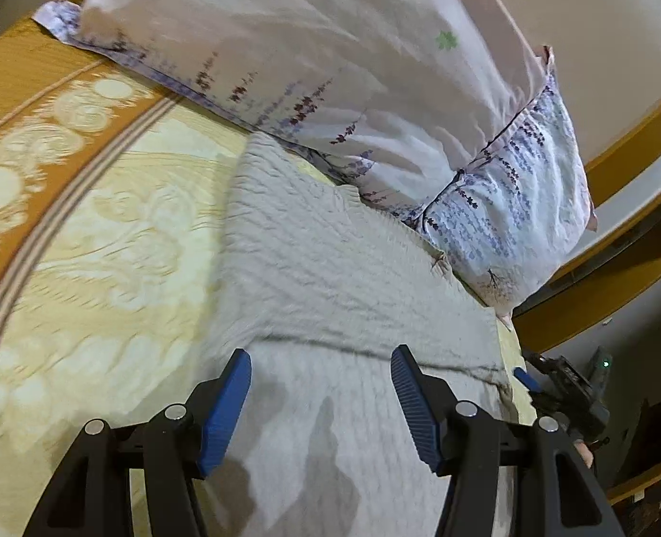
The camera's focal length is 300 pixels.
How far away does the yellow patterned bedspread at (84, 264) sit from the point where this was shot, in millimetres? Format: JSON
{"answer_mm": 108}

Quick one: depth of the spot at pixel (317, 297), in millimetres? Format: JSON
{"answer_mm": 210}

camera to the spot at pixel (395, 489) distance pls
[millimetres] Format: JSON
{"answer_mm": 164}

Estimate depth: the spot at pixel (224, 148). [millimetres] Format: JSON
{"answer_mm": 232}

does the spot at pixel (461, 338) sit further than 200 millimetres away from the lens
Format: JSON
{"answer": true}

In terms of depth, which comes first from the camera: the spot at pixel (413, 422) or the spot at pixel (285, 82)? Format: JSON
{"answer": "spot at pixel (413, 422)"}

